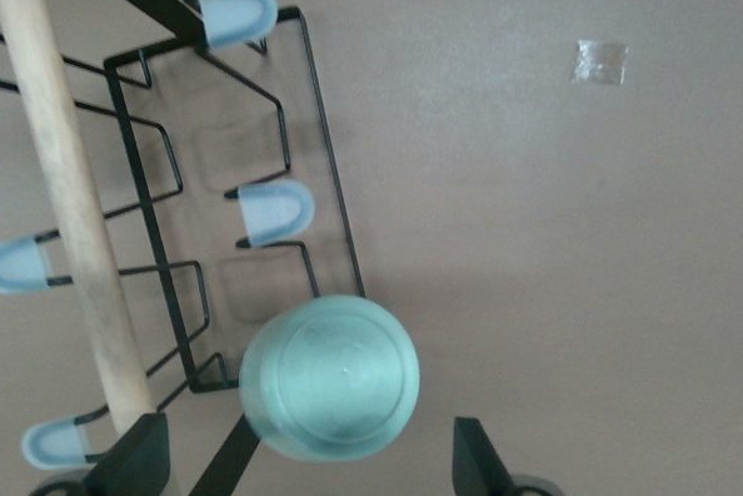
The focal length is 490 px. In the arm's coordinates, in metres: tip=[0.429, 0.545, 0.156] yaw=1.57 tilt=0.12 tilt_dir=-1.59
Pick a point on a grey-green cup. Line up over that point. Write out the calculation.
Grey-green cup: at (328, 378)
Where the gripper would land: (332, 382)
Error right in the picture ~ -0.002 m
Error up in the picture ~ 0.001 m
Picture right, in the arm's axes = (cos(yaw), sin(yaw)) = (cos(1.57), sin(1.57)) = (0.001, 1.000)
Picture up, in the arm's axes = (-sin(yaw), cos(yaw)) = (-1.000, 0.001)
Move = error right * picture right + error up * picture up = -0.002 * (0.001, 1.000) + 0.001 * (-1.000, 0.001) = (-0.001, -0.002) m
New position = tip + move = (0.429, 0.545) + (-0.001, -0.002) = (0.428, 0.543) m
Length of the move = sqrt((-0.001)**2 + (-0.002)**2) = 0.002 m
Already lined up (within 0.02 m)? 0.002 < 0.02, so yes
